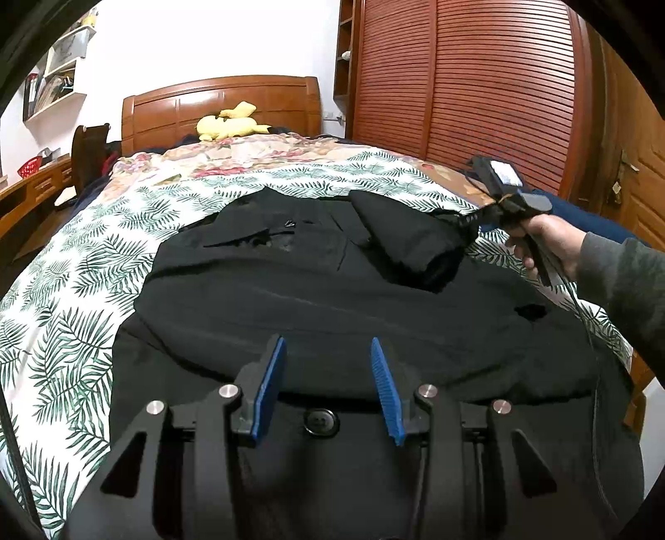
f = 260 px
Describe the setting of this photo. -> It is a bedroom with a wooden bed, a slatted wooden wardrobe and shelves on the wall.
Could you estimate how far the dark round button seen at column 321, row 422 is from the camera? -> Looks like 5.8 in.
From the camera, how far is the point at column 305, row 247? -> Maybe 13.8 in.
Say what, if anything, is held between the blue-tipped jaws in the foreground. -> The jaws are open and aren't holding anything between them.
How far off is the large black coat seen at column 315, row 299 from whoever took this picture? -> Approximately 9.9 in.
What is the distance between the camera and the point at column 484, row 293? -> Looks like 10.2 in.
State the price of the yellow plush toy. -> Can't tell from the photo.
